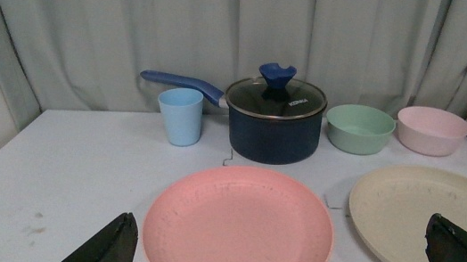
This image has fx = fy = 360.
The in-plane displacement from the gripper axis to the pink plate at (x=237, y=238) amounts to 14 mm left and 253 mm down.
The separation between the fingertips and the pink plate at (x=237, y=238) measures 350 mm.
